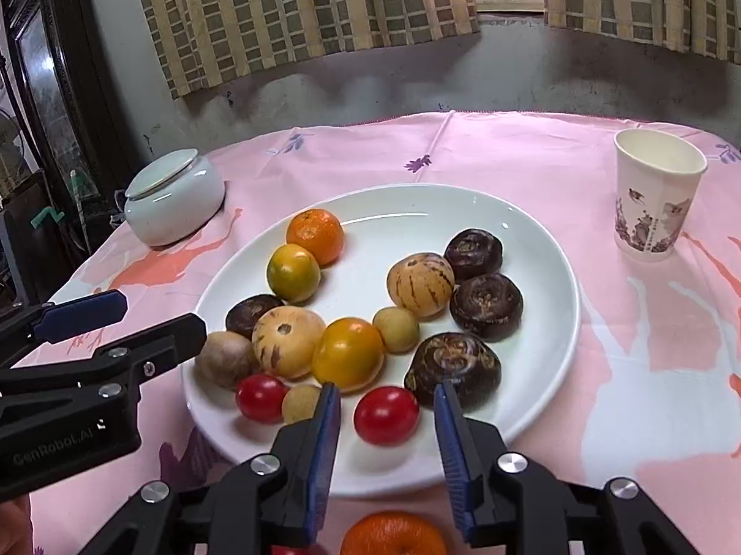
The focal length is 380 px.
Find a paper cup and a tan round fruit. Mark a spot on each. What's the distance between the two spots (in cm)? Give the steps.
Paper cup: pixel (651, 186), depth: about 19.0 cm
Tan round fruit: pixel (287, 336), depth: about 20.6 cm
Difference across the image: about 24.3 cm
Depth difference = 20.6 - 19.0 = 1.6 cm
Straight-line distance = sqrt(difference across the image^2 + depth difference^2) = sqrt(24.3^2 + 1.6^2) = 24.4 cm
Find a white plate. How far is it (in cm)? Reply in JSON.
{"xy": [389, 223], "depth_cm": 30.7}
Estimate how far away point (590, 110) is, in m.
0.742
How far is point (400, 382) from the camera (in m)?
0.209
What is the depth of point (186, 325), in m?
0.138
